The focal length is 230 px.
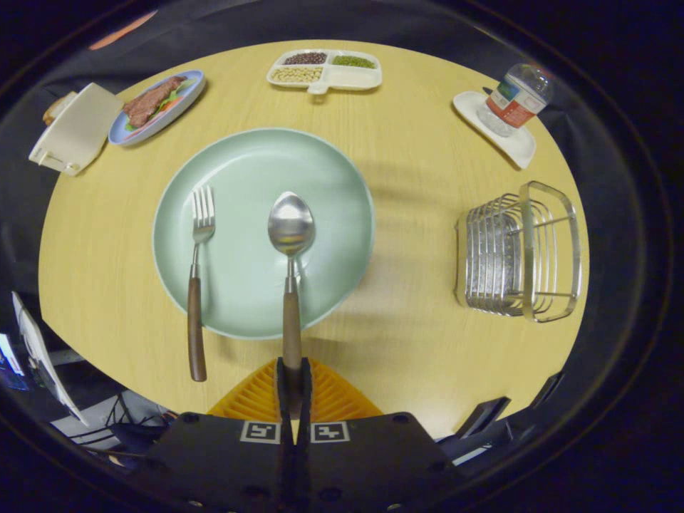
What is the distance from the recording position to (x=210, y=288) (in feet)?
0.565

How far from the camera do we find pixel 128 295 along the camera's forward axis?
170 millimetres

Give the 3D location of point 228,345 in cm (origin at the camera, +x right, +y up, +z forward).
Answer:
(-9.8, -9.3, 17.2)

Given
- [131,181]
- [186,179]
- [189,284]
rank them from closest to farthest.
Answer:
[189,284] < [186,179] < [131,181]

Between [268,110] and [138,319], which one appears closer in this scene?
[138,319]

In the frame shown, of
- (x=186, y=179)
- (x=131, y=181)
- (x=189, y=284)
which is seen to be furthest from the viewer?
(x=131, y=181)

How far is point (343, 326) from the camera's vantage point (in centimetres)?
17.8

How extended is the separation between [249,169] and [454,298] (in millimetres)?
228

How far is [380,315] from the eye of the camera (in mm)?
181

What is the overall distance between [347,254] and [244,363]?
143 mm

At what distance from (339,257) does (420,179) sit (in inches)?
4.63

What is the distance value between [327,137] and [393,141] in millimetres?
69

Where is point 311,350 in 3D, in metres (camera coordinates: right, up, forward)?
(-0.023, -0.089, 0.175)

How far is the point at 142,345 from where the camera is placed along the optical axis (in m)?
0.163

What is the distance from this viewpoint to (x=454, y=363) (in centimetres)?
17.6

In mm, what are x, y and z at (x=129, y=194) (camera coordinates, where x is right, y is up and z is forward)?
(-265, 96, 186)

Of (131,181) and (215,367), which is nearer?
(215,367)

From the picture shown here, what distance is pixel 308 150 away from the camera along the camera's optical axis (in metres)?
0.181

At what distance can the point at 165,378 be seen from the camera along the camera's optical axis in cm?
16.0

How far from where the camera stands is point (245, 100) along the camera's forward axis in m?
0.210

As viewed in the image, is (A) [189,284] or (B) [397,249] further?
(B) [397,249]

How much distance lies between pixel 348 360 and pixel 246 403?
11.1 cm

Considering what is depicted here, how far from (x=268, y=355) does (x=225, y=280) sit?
0.274ft
